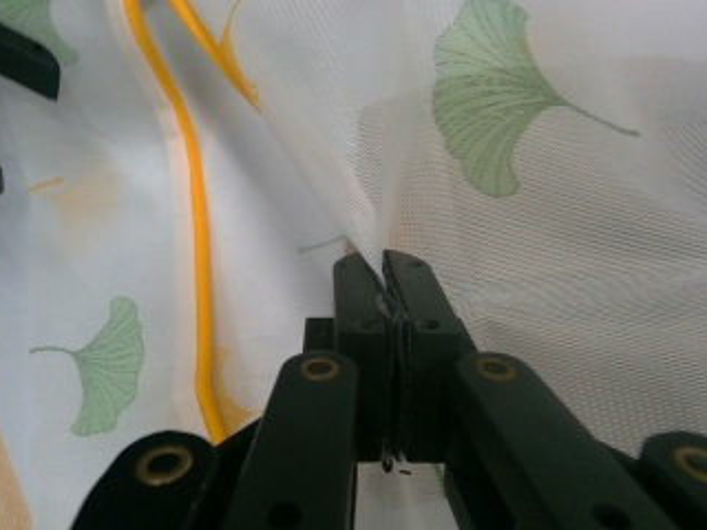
[request] Compared with the surface at x=487, y=153, is the surface at x=239, y=460 closer to the camera?
[reply] Yes.
[request] Guess how far the surface at x=655, y=73 is from the lens. Reply in plain English.
[reply] Around 20.8 cm.
[request] In this picture, how far from the camera is the surface at x=248, y=332? Reply in plain English.
[reply] I'd estimate 19.3 cm.
[request] For this image, determine the depth of the surface at x=100, y=151. Reply in plain English.
[reply] I'd say 23.2 cm.
